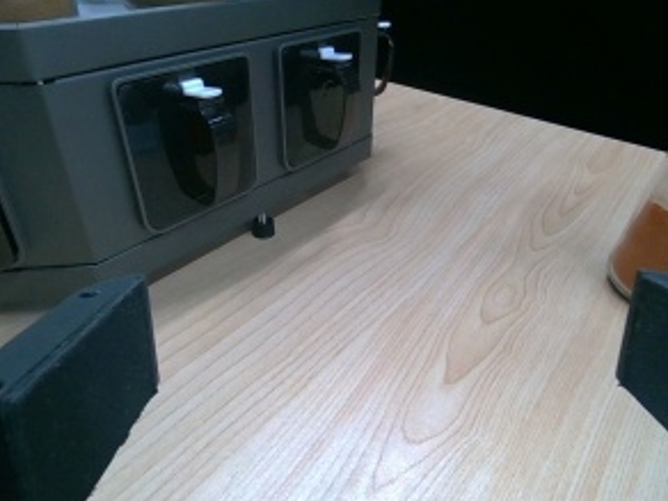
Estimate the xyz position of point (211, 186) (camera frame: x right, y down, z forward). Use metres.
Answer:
(-0.070, -0.037, 0.284)

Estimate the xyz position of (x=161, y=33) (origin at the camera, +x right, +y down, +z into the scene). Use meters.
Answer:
(-0.085, -0.107, 0.245)

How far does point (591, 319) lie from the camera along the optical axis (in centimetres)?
30.1

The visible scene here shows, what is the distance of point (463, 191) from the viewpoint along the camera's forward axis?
441 millimetres

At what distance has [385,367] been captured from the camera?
10.16 inches

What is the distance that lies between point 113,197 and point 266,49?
12.8 cm

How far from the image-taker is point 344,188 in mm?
430

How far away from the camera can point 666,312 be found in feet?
0.274

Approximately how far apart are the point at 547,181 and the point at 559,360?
0.250 meters

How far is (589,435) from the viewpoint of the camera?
22.8cm

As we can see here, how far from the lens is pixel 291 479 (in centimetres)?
20.1

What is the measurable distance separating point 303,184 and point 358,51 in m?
0.107

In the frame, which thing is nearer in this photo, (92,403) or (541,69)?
(92,403)

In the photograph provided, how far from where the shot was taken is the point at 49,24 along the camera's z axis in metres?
0.205

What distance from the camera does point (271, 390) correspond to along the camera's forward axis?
0.787 feet

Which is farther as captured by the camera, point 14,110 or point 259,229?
point 259,229

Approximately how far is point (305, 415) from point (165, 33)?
0.198 m

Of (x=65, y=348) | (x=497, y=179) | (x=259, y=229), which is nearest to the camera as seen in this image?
(x=65, y=348)

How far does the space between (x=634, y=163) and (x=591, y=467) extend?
41.1cm

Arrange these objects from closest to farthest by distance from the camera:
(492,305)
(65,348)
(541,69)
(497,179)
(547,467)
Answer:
1. (65,348)
2. (547,467)
3. (492,305)
4. (497,179)
5. (541,69)

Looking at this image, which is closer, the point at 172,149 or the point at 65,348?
the point at 65,348

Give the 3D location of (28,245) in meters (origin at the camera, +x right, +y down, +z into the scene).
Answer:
(-0.156, -0.002, 0.251)

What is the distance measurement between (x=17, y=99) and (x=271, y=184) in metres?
0.169
